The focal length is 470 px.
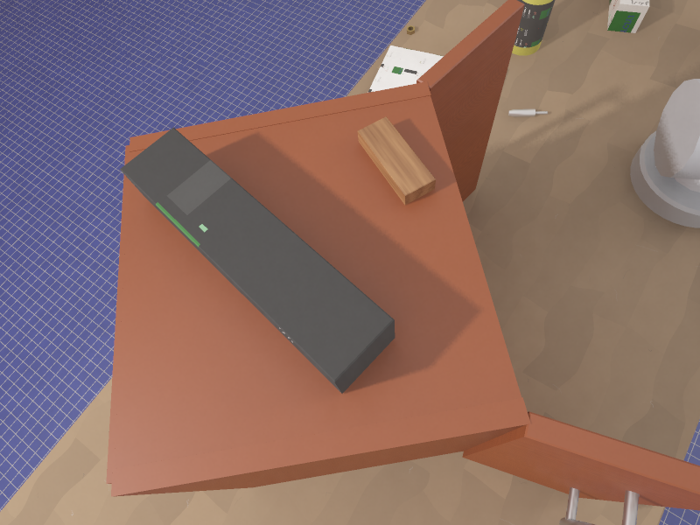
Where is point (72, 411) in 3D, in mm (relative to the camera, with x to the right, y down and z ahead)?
(-812, 436, 1388)

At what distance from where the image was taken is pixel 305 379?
0.925 ft

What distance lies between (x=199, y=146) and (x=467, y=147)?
0.288 metres

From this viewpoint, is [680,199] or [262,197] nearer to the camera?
[262,197]

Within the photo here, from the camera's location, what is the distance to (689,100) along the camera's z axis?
528mm

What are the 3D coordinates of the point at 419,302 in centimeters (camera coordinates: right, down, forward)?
(4.3, 2.5, 29.5)

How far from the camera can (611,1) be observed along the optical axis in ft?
2.489

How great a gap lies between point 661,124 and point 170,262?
1.962 ft

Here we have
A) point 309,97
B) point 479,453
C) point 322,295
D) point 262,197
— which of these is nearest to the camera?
point 322,295

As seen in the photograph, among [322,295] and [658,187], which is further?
[658,187]

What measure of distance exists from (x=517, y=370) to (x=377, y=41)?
168.2cm

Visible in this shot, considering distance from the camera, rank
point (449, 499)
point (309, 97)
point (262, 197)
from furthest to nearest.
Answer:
1. point (309, 97)
2. point (449, 499)
3. point (262, 197)

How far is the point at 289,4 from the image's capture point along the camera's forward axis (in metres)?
2.031

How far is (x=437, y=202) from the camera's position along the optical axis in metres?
0.323

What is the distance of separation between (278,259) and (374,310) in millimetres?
64

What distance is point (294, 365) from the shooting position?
286 millimetres

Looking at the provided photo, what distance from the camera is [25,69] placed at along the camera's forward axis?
2.017 metres

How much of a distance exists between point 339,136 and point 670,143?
0.438 meters

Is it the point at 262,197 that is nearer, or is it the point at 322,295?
the point at 322,295

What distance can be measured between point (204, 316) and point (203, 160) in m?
0.101

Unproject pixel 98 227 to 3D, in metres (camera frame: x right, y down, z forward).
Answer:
(-0.873, -0.123, 1.649)

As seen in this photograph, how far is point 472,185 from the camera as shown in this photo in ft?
2.045

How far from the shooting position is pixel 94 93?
6.302ft
